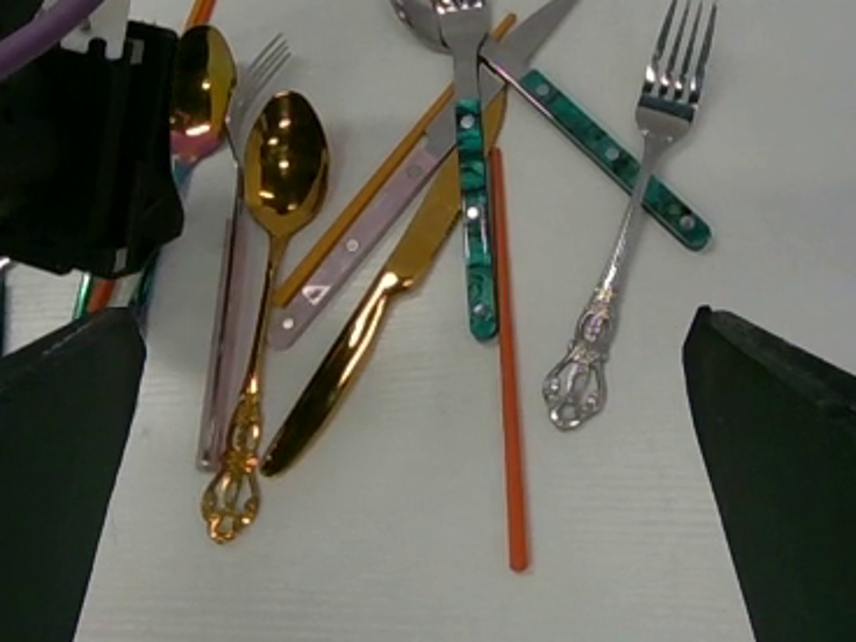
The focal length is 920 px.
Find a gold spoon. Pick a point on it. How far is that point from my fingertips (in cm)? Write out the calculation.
Where the fingertips would meet: pixel (406, 329), depth ≈ 14.9 cm
Gold spoon: pixel (287, 157), depth ≈ 42.2 cm
Ahead = object depth − fingertip depth = 42.2 − 14.9 = 27.3 cm
Right of the fingertips ≈ -5.4 cm
Down from the fingertips ≈ -4.1 cm
Total distance = √(ahead² + right² + down²) = √(27.3² + (-5.4)² + (-4.1)²) = 28.1 cm
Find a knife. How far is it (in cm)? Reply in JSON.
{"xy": [431, 226], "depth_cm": 42.0}
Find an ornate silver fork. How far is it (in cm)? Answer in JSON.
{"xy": [675, 82], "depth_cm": 42.6}
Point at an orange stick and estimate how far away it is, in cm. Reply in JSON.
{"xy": [498, 175], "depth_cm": 42.7}
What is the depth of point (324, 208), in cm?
43.7
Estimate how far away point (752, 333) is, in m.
0.12
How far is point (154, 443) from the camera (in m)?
0.40
